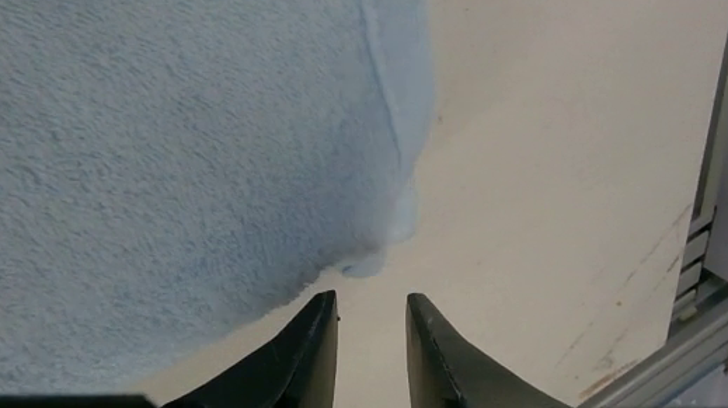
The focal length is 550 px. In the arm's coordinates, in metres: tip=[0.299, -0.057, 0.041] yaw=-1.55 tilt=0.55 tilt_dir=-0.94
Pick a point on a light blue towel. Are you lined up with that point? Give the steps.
Light blue towel: at (176, 87)
Spot straight below the gripper: (320, 240)
Error right in the image ~ -0.035 m
Error up in the image ~ 0.056 m
Image right, in the arm's axes = (cos(yaw), sin(yaw)) = (cos(-1.55), sin(-1.55)) = (0.021, -1.000)
Image up, in the arm's axes = (-sin(yaw), cos(yaw)) = (1.000, 0.021)
Move = error right * image right + error up * image up = -0.035 * (0.021, -1.000) + 0.056 * (1.000, 0.021) = (0.055, 0.036) m
Goal = tip + move = (0.299, -0.057) + (0.055, 0.036) = (0.354, -0.021) m
Distance to move = sqrt(0.055**2 + 0.036**2) = 0.066 m
Lined up (within 0.02 m)? 0.066 >= 0.02, so no
